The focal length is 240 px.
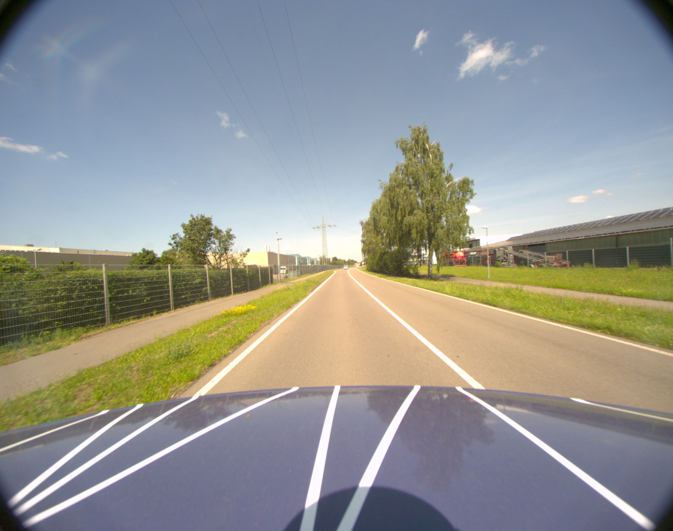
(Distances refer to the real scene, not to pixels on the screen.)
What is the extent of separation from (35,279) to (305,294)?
9.93m

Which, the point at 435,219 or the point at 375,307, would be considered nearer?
the point at 375,307

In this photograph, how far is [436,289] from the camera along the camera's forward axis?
13.8 meters

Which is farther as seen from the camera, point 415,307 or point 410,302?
point 410,302

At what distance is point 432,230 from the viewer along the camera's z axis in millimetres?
20993

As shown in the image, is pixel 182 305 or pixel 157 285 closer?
pixel 157 285

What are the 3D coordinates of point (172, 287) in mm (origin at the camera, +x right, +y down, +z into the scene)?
(-7294, 867, 10396)

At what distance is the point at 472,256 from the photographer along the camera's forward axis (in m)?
44.8

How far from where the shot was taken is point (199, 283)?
12.3 meters

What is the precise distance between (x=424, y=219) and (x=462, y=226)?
3269 mm

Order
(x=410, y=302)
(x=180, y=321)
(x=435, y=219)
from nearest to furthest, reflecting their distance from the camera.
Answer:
(x=180, y=321), (x=410, y=302), (x=435, y=219)

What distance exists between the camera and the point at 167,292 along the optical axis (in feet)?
34.1

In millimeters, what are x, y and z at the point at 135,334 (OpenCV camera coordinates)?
(-5860, 1916, 6850)

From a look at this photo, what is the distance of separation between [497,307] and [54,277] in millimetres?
13165

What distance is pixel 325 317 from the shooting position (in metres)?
7.86

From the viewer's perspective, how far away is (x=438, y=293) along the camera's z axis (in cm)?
1284

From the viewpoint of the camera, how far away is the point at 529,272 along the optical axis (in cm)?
2468

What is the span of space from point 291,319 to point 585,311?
28.4ft

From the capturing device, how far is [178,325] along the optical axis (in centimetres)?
771

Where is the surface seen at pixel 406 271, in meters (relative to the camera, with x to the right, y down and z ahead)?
(9.04, 0.38, 31.13)

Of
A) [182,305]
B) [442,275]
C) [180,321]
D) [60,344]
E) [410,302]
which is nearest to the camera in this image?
[60,344]

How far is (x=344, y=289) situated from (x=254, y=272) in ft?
27.5

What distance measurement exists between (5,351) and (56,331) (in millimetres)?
891
